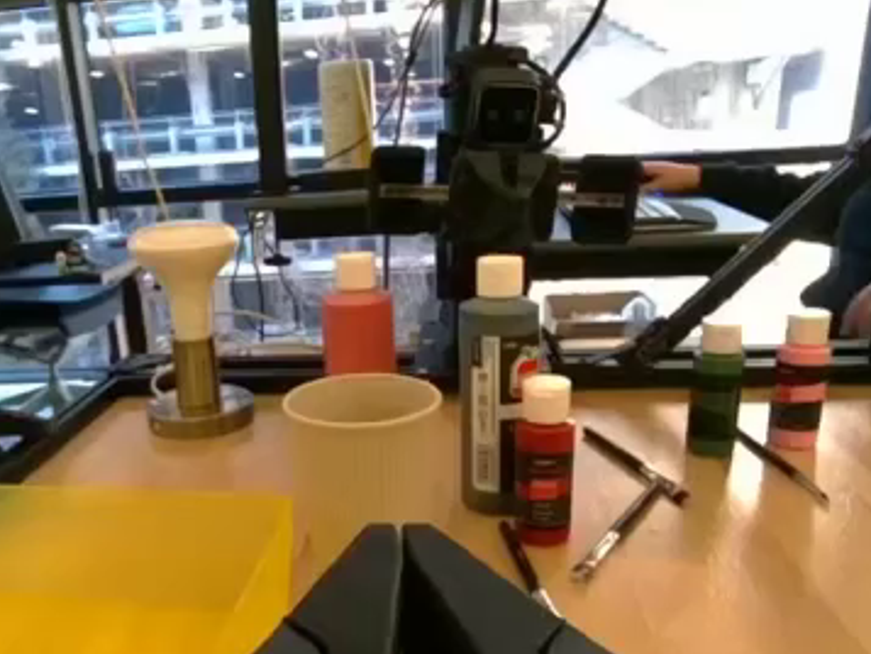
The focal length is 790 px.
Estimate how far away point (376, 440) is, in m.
0.38
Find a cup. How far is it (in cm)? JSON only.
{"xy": [374, 459], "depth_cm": 38.9}
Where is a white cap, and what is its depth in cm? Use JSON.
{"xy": [498, 267], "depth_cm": 47.1}
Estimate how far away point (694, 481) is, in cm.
54.2
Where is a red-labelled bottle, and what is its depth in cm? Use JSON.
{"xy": [542, 433], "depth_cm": 44.8}
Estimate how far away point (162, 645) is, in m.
0.40
